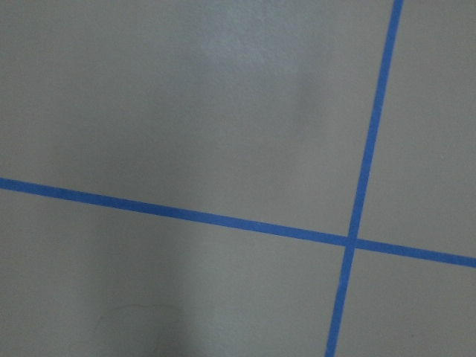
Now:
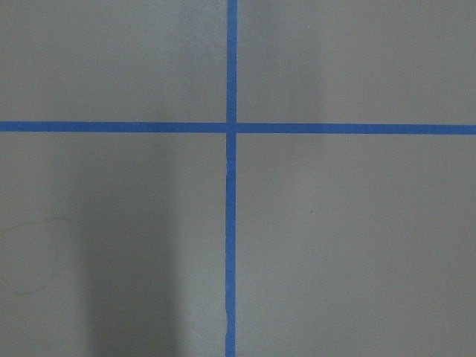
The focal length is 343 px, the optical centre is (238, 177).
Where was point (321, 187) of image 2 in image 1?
[427, 314]
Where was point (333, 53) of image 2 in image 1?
[460, 186]
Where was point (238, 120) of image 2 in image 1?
[359, 237]
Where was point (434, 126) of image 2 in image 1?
out of view
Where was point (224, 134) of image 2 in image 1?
[343, 248]
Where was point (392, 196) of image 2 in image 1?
out of view
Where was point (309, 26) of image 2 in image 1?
[442, 155]
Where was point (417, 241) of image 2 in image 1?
out of view
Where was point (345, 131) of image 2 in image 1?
[459, 263]
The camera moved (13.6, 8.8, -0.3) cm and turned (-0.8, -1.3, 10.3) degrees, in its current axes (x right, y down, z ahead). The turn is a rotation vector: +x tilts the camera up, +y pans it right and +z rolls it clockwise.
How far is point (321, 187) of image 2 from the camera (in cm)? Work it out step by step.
In image 1: (427, 314)
Lens distortion: small
Corrected for the turn = (427, 314) rotated by (0.8, 1.3, -10.3) degrees = (458, 273)
Disparity in x = 458 - 321 = 137 px
Pixels from centre = 458 - 238 = 220 px
Depth = (focal length * move right - pixels from centre * move ahead) / disparity = (343 * 13.6 - 220 * (-0.3)) / 137 = (4664.8 - (-66)) / 137 = 4730.8 / 137 = 34.5 cm
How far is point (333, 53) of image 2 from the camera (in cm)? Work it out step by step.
In image 1: (460, 186)
Lens distortion: small
Corrected for the turn = (460, 186) rotated by (0.8, 1.3, -10.3) degrees = (469, 140)
Disparity in x = 469 - 333 = 136 px
Pixels from centre = 469 - 238 = 231 px
Depth = (focal length * move right - pixels from centre * move ahead) / disparity = (343 * 13.6 - 231 * (-0.3)) / 136 = (4664.8 - (-69.3)) / 136 = 4734.1 / 136 = 34.8 cm
